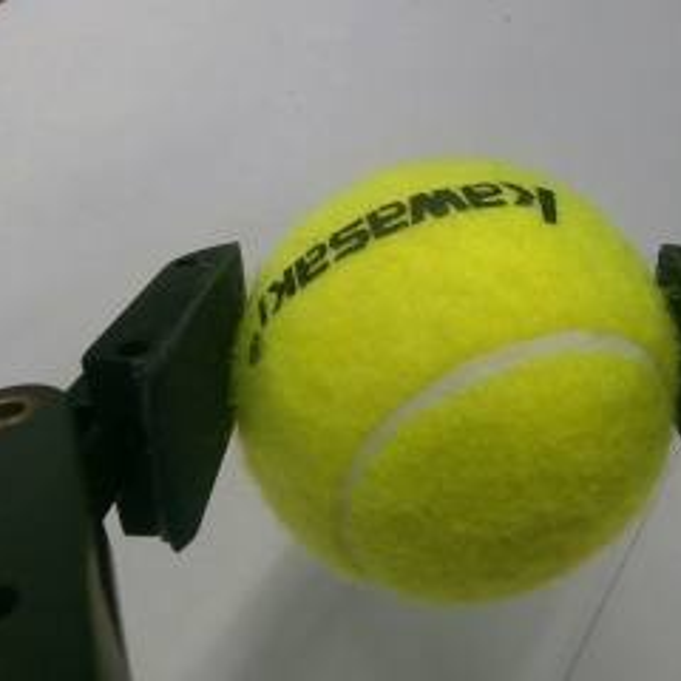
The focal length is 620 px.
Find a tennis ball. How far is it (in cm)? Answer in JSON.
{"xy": [455, 353], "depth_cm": 7.7}
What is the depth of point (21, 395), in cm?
7.7
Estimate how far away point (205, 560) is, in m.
0.162
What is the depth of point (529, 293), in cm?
7.9
